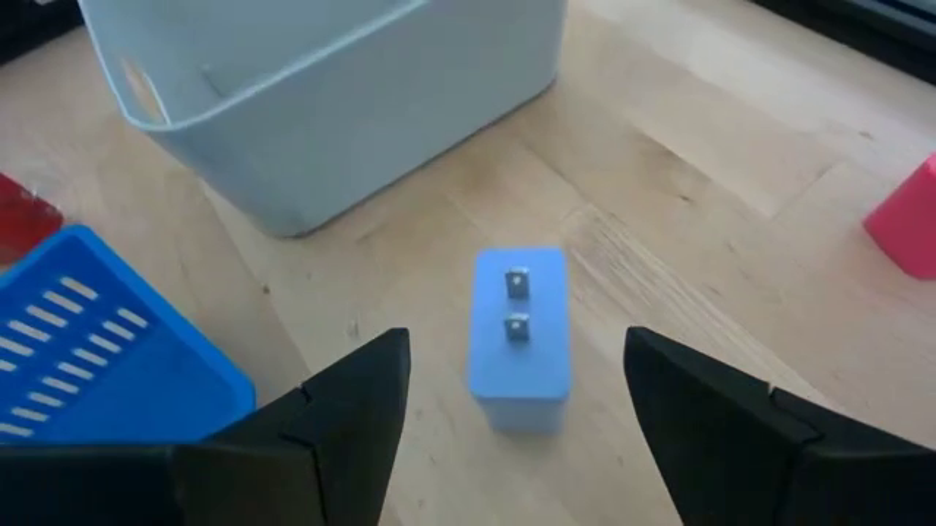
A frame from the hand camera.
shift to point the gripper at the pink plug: Right: 5.9 inches; up: 0.4 inches
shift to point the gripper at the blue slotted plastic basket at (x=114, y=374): Left: 6.3 inches; down: 2.2 inches
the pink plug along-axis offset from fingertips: 2.8 inches
